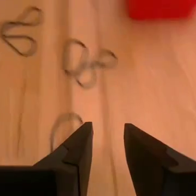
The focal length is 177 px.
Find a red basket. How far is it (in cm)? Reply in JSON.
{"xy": [163, 8], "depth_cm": 26.8}
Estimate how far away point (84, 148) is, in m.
0.071
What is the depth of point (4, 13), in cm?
30.3
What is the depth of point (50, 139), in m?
0.223
